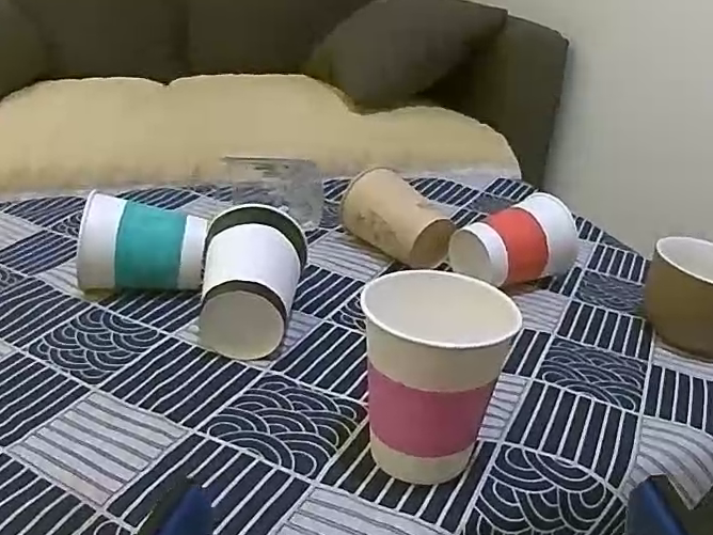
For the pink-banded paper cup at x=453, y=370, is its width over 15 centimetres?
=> no
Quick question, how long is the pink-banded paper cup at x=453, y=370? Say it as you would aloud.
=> eleven centimetres
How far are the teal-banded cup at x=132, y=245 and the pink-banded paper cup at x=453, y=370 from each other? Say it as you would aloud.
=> twenty-seven centimetres
